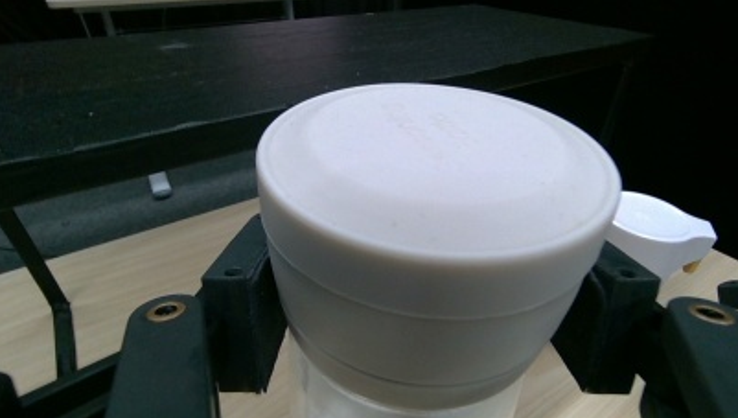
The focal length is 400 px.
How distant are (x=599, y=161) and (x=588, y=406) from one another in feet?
0.860

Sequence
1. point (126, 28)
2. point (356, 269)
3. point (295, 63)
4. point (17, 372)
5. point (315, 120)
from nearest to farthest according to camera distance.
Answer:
point (356, 269) < point (315, 120) < point (295, 63) < point (17, 372) < point (126, 28)

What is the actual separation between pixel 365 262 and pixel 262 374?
0.125 feet

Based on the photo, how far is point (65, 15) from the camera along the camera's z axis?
1556mm

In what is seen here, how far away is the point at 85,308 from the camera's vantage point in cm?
32.2

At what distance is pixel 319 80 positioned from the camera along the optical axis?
196mm

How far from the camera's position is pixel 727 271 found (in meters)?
0.394

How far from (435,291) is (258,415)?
241 mm

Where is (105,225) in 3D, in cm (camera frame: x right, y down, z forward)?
(-92.4, 5.8, 140.3)

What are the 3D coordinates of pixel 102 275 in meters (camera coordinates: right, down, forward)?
(-0.237, 0.059, 0.354)

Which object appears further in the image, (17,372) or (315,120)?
(17,372)

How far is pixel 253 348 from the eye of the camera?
0.072m

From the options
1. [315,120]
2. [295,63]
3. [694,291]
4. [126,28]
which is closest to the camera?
[315,120]

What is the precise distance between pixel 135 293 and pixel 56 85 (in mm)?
204

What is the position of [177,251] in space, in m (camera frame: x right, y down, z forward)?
(-0.185, 0.041, 0.386)

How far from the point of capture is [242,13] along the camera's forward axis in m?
1.693

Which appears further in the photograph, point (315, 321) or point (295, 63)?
point (295, 63)

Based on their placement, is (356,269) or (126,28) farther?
(126,28)

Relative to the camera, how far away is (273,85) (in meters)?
0.187

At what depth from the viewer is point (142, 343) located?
0.060 m

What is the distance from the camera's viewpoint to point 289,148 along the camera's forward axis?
6.6cm

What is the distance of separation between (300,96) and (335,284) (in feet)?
0.441

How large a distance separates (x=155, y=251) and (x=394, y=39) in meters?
0.293
